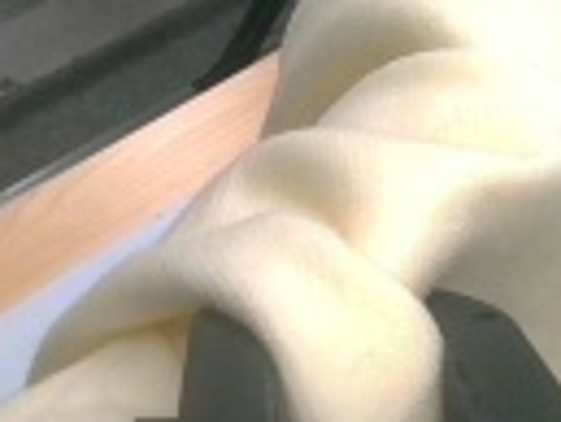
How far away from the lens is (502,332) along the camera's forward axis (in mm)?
95

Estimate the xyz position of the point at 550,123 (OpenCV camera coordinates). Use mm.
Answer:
(33, -11, 121)

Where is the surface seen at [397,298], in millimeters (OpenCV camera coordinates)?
(12, 9, 94)

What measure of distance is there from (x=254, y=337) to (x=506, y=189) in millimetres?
39

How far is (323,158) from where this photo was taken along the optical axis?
11.7 cm

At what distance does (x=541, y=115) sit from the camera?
0.122 metres

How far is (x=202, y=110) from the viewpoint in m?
0.710

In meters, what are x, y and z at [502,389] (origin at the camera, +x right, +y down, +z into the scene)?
(0.020, 0.016, 0.084)

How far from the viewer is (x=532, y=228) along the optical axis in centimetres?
11.8

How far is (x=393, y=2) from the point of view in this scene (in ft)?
0.485

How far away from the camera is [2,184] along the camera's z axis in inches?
62.32

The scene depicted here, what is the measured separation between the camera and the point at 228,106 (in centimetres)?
71.2

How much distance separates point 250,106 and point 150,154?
88 mm

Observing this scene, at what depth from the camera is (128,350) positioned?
0.370 ft

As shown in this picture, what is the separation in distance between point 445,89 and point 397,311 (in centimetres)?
4.5

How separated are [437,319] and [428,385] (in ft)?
0.033

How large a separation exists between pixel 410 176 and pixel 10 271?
20.23 inches
